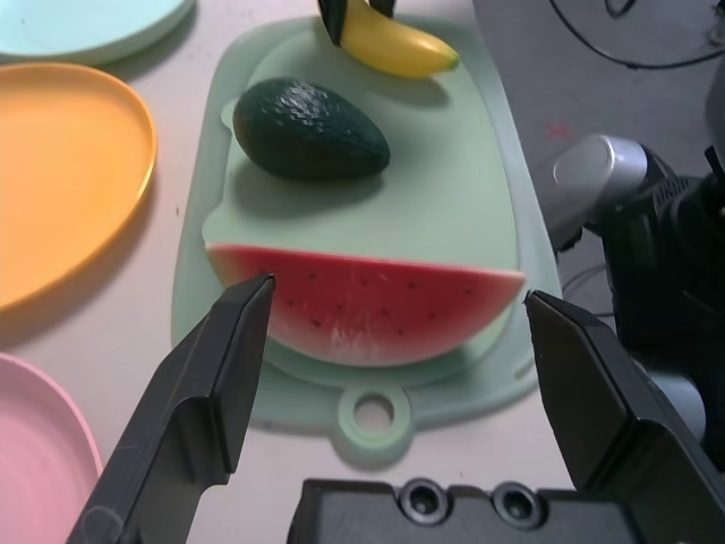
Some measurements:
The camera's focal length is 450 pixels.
1. Is point (x=31, y=113) less than 20cm from the camera?
[1] No
[2] Yes
[1]
2. Point (x=273, y=39) is how far from the camera?
[1] 35.0cm
[2] 70.1cm
[3] 17.4cm
[4] 8.7cm
[1]
3. Distance of point (x=96, y=122) relative to point (x=273, y=39)?
[1] 14.7cm
[2] 22.3cm
[3] 9.8cm
[1]
